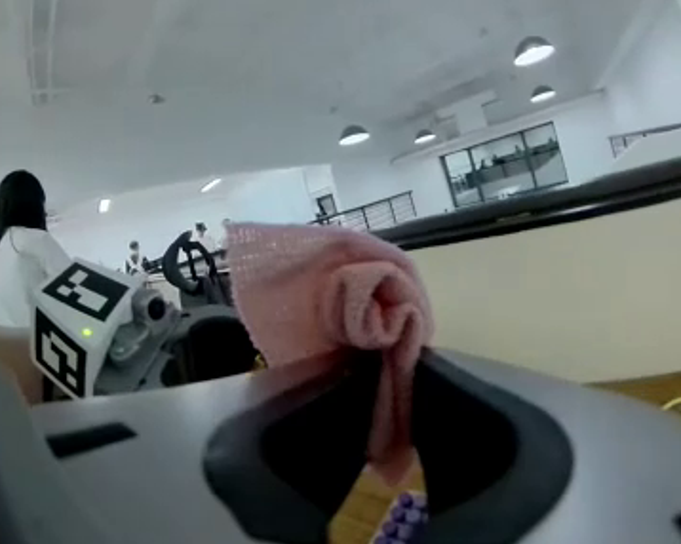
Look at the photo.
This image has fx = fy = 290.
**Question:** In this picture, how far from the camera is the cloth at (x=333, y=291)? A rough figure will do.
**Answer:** approximately 11 cm

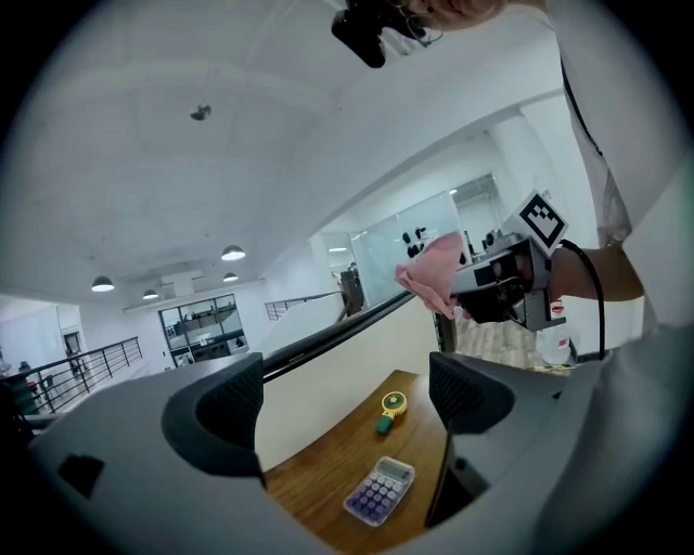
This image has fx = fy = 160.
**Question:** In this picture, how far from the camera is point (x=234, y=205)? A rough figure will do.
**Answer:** approximately 309 cm

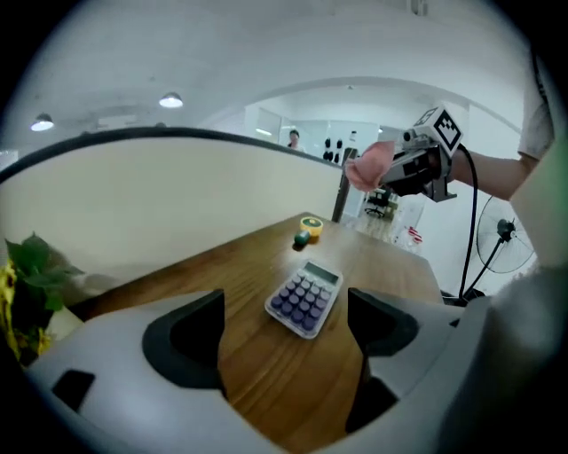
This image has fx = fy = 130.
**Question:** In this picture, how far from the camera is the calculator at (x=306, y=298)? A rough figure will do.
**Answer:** approximately 21 cm

